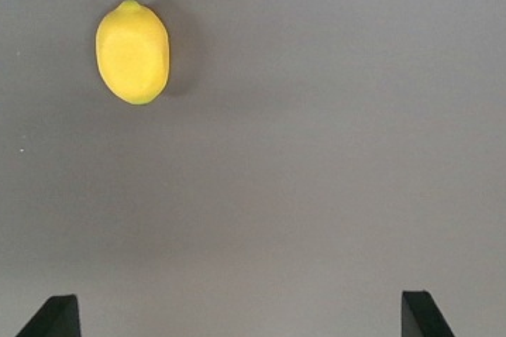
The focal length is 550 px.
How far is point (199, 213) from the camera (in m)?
0.565
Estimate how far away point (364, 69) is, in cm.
52.1
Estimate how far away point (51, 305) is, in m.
0.148
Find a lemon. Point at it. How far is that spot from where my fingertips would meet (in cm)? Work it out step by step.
Where the fingertips would meet: at (241, 302), depth ~ 16.4 cm
Lemon: at (130, 38), depth ~ 45.4 cm
Forward = object depth - fingertip depth = 45.4 - 16.4 = 29.0 cm
Right of the fingertips ~ -11.1 cm
Down from the fingertips ~ -11.4 cm
Straight-line distance = sqrt(forward**2 + right**2 + down**2) = sqrt(29.0**2 + (-11.1)**2 + (-11.4)**2) = 33.1 cm
